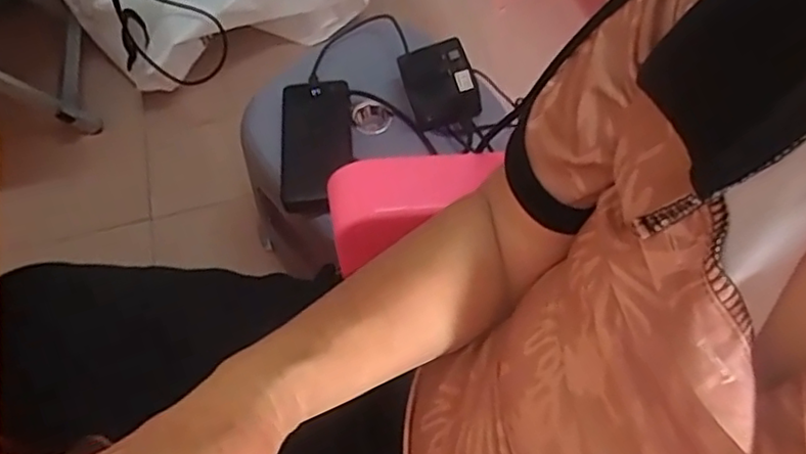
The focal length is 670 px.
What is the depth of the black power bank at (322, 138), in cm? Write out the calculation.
Opposite edges: (320, 81), (317, 213)
True span ≈ 14.4 cm
Apparent span = sqrt((320 - 317)^2 + (213 - 81)^2) = 132 px
Distance = focal length * true span / apparent span = 670 * 14.4 / 132 = 73.1 cm
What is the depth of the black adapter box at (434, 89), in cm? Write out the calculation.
Opposite edges: (426, 46), (451, 124)
True span ≈ 9.0 cm
Apparent span = sqrt((451 - 426)^2 + (124 - 46)^2) = 82 px
Distance = focal length * true span / apparent span = 670 * 9.0 / 82 = 73.5 cm
